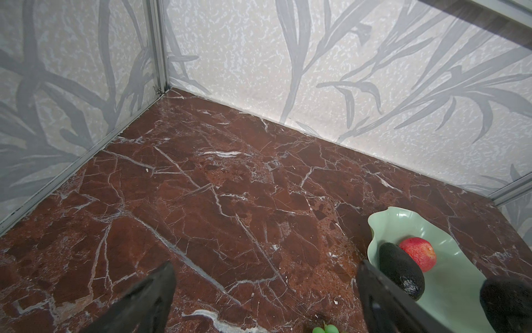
1. Would a small leftward step of the gripper, as seen by the wrist camera, shrink its side-to-side gap to the avocado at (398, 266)?
no
2. If the camera pans steadily, which direction, left or right, makes the apple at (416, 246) drop out of view soonest?
left
3. Turned upside down, would this picture show the avocado on the gripper's right?
no
4. Which vertical line of a 3x3 composition grid lies closer to the apple: left or right?
right
